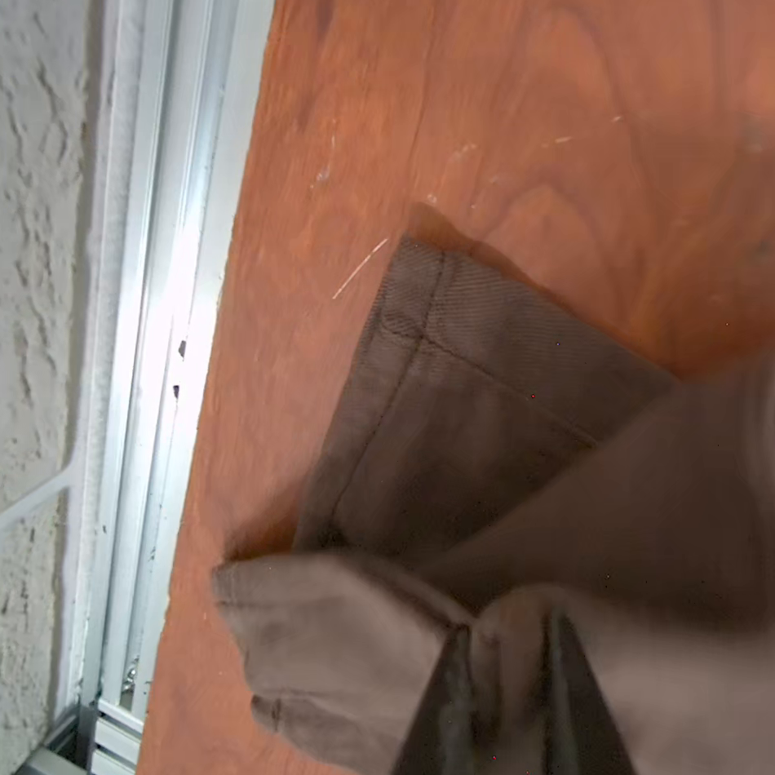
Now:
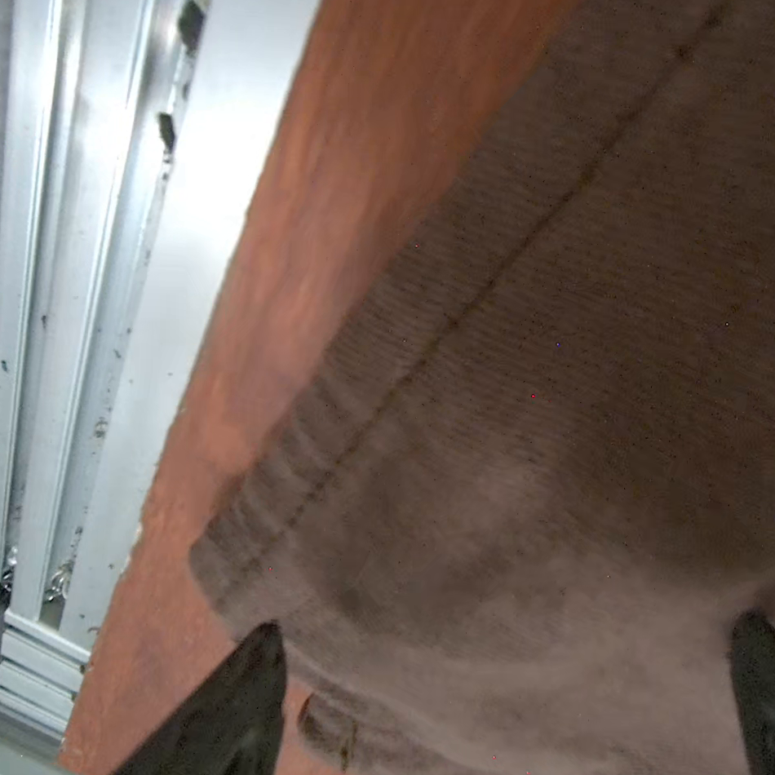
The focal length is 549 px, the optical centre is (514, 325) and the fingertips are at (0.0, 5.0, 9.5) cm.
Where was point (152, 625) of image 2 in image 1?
[179, 669]
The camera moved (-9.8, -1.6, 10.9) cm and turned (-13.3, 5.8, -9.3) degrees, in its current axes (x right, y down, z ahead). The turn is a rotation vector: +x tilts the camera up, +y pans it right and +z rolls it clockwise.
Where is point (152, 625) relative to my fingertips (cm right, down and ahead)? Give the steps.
Match in image 1: (179, 669)
Lens distortion: small, but non-square pixels can throw off triangulation
Depth by eye ~ 14.9 cm
Right of the camera ~ -9.9 cm
Down from the camera ~ 7.6 cm
From the fingertips = (right, down, depth) - fingertips = (-9.9, 7.6, 14.9) - (0.0, 5.0, 9.5) = (-9.9, 2.6, 5.4) cm
Between the fingers? no
